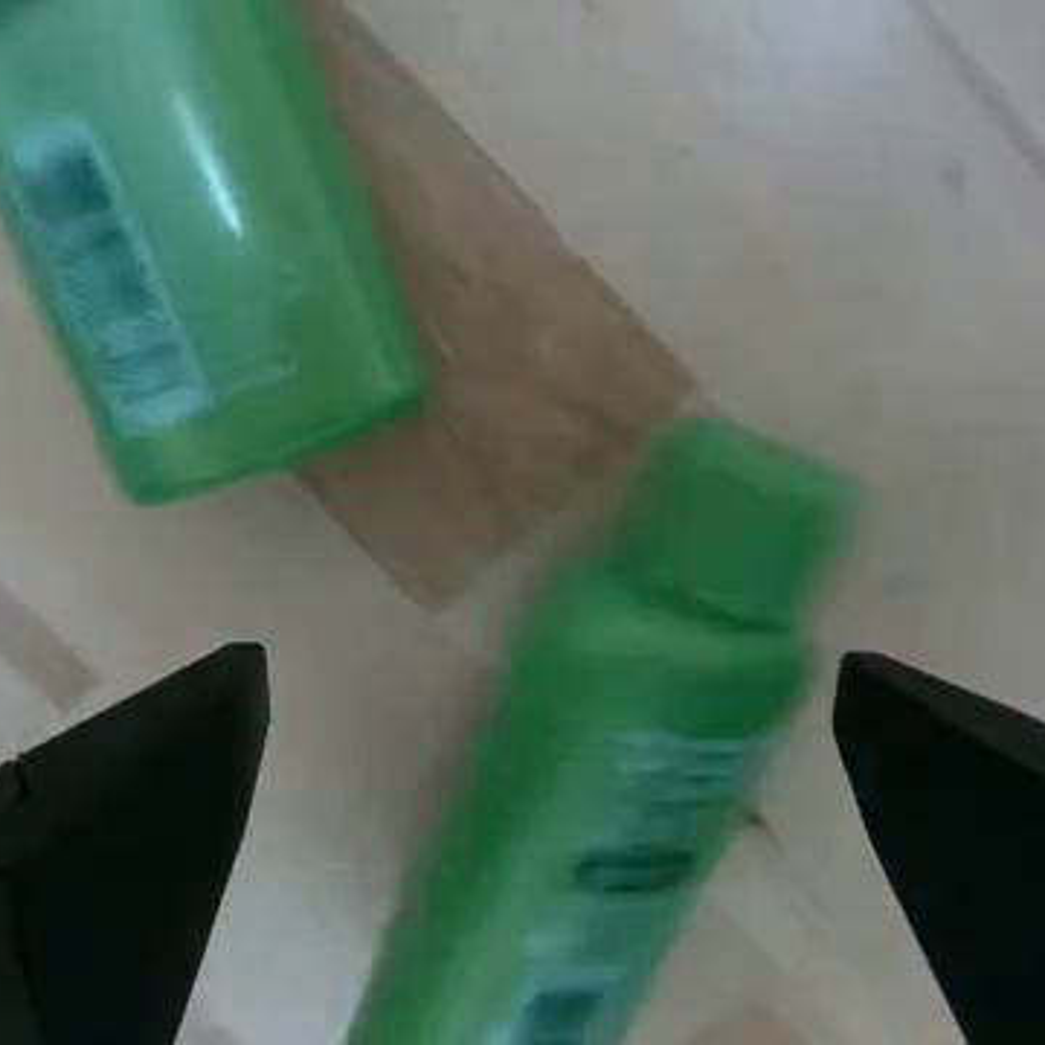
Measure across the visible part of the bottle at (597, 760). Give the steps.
True size ≈ 3.1 cm
Edge pixels: (494, 711), (735, 826)
Size in pixels = √((735 − 494)² + (826 − 711)²) = 267 px
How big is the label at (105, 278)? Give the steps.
True size ≈ 3.1 cm
Edge pixels: (40, 130), (170, 425)
Size in pixels = √((170 − 40)² + (425 − 130)²) = 322 px
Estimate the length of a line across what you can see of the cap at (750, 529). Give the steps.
True size ≈ 2.4 cm
Edge pixels: (636, 479), (830, 565)
Size in pixels = √((830 − 636)² + (565 − 479)²) = 212 px
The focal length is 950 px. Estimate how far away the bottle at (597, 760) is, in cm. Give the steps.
Distance = focal length × true size / size in pixels = 950 × 3.1 / 267 = 11.0 cm
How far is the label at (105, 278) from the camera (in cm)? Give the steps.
Distance = focal length × true size / size in pixels = 950 × 3.1 / 322 = 9.1 cm
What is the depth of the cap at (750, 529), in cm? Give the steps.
Distance = focal length × true size / size in pixels = 950 × 2.4 / 212 = 10.8 cm
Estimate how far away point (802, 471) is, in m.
0.108
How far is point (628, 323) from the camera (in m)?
0.114
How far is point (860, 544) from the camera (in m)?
0.117
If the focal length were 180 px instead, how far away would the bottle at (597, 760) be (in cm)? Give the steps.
Distance = focal length × true size / size in pixels = 180 × 3.1 / 267 = 2.1 cm
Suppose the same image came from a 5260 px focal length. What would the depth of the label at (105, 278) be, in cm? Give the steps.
Distance = focal length × true size / size in pixels = 5260 × 3.1 / 322 = 50.6 cm
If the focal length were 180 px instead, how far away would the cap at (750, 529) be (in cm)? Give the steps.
Distance = focal length × true size / size in pixels = 180 × 2.4 / 212 = 2.0 cm
